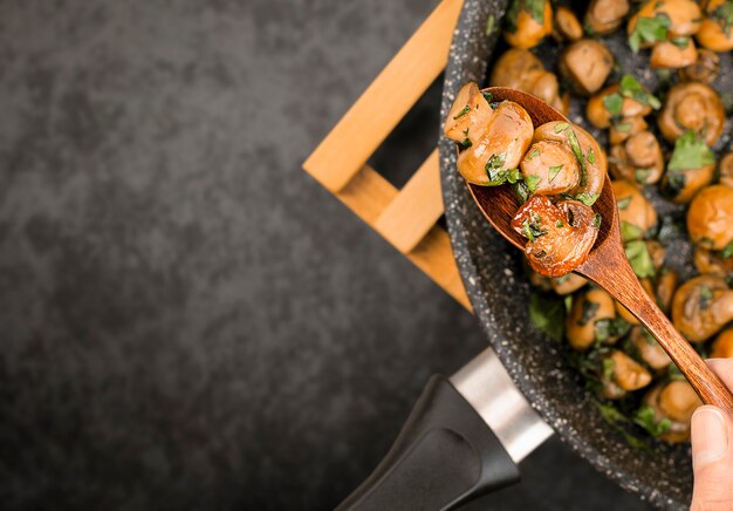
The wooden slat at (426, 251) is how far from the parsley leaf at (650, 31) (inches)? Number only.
5.7

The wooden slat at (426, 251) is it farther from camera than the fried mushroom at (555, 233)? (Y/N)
Y

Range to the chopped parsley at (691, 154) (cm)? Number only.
52.7

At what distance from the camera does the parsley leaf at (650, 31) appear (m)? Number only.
0.526

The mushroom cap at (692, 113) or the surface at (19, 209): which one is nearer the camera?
mushroom cap at (692, 113)

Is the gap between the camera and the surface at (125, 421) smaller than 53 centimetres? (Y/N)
N

